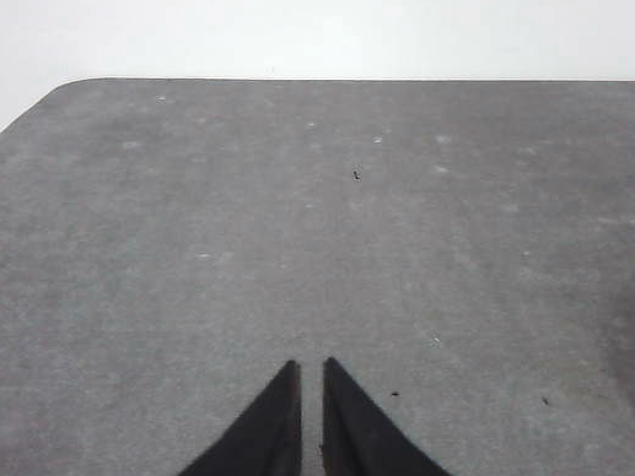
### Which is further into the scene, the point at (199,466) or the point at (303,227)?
The point at (303,227).

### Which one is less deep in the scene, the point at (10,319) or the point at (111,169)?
The point at (10,319).

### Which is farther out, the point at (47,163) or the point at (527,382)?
The point at (47,163).

